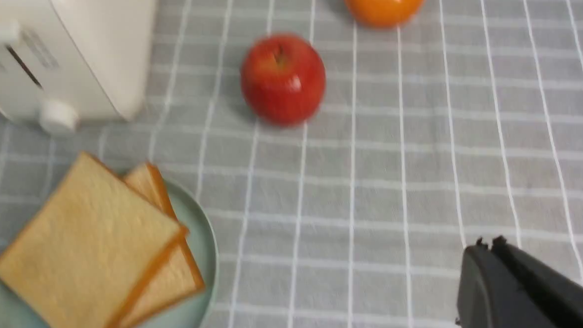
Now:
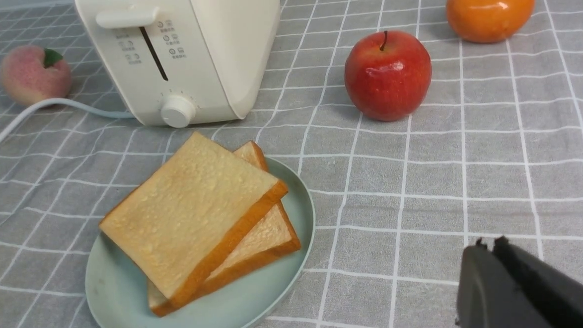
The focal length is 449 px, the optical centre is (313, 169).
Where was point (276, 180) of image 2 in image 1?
[177, 225]
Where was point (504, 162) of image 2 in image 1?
[386, 182]
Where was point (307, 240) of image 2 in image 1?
[212, 274]
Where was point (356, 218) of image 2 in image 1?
[257, 247]
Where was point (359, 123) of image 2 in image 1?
[257, 126]
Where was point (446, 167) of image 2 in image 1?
[337, 187]
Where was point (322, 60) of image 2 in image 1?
[214, 31]
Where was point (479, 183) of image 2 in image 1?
[364, 206]
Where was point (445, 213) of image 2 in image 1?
[334, 243]
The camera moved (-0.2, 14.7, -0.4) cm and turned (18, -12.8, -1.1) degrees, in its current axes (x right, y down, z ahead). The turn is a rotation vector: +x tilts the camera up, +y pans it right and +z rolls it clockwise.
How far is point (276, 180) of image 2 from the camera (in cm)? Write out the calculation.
Same point in image 1: (177, 225)
Lens distortion: small
With the camera's turn undone = (177, 225) rotated by (-18, 12.8, 1.1) degrees = (272, 372)
Shift in y = 372 − 180 = 192 px
Pixels from centre = 372 − 169 = 203 px
Depth = (focal length × move down − pixels from centre × move ahead) ÷ shift = (449 × 14.7 − 203 × (-0.4)) ÷ 192 = (6600.3 − (-81.2)) ÷ 192 = 6681.5 ÷ 192 = 34.8 cm
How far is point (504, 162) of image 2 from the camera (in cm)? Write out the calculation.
Same point in image 1: (386, 182)
Lens distortion: small
With the camera's turn undone = (386, 182) rotated by (-18, 12.8, 1.1) degrees = (502, 339)
Shift in y = 339 − 162 = 177 px
Pixels from centre = 339 − 169 = 170 px
Depth = (focal length × move down − pixels from centre × move ahead) ÷ shift = (449 × 14.7 − 170 × (-0.4)) ÷ 177 = (6600.3 − (-68)) ÷ 177 = 6668.3 ÷ 177 = 37.7 cm
